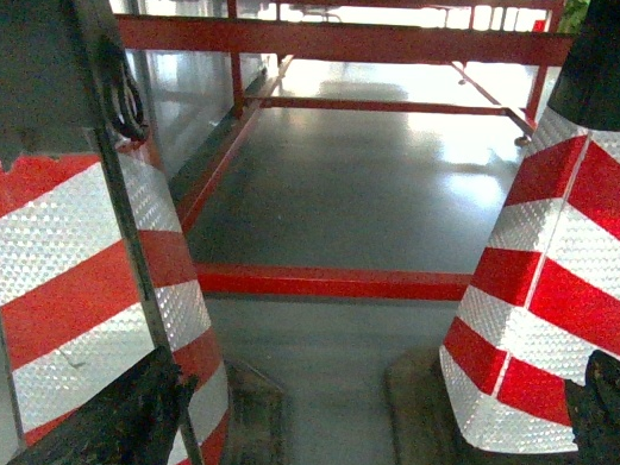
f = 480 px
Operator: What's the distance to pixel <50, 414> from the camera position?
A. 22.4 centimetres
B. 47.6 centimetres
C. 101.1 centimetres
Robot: B.
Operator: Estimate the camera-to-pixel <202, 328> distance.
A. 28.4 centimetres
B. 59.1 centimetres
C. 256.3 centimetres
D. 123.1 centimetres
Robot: B.
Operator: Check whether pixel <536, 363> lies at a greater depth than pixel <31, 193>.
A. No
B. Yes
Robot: B.
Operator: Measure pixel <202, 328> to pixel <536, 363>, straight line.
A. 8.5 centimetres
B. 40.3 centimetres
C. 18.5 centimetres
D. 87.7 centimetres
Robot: B.
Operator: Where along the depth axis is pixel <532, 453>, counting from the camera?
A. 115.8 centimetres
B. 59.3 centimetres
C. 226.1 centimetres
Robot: B.
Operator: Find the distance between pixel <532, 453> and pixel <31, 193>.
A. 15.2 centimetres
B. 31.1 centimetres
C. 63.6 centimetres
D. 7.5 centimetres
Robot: C.
